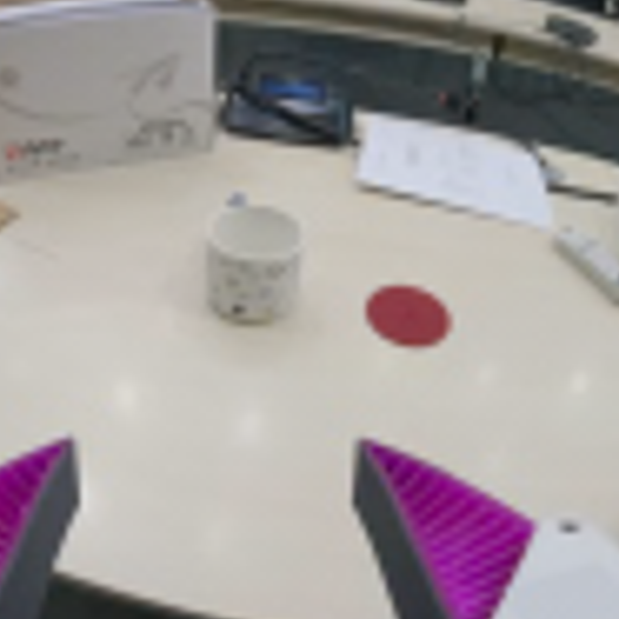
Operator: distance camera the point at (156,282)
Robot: The camera sees the point at (156,282) at a depth of 59 cm.
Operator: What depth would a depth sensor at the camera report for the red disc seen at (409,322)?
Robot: The distance from the camera to the red disc seen at (409,322) is 59 cm.
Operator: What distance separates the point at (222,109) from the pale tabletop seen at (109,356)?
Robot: From the point at (222,109) to the pale tabletop seen at (109,356) it is 53 cm.
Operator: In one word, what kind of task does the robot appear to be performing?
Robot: Placing
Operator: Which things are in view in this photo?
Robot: In view are a patterned mug, a flat red disc, a pale box, a dark object with a blue patch, white paper, a pale elongated object, some cables and gripper jaws with magenta inner faces, around a light-coloured table.
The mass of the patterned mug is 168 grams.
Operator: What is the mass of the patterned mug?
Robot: The mass of the patterned mug is 168 grams.
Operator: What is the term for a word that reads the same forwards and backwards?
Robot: A palindrome
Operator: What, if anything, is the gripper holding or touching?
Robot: The gripper is not holding or touching anything.
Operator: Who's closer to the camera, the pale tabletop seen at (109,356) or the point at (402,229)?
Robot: Comparing how far the pale tabletop seen at (109,356) and the point at (402,229) are from the camera, the nearer is the pale tabletop seen at (109,356).
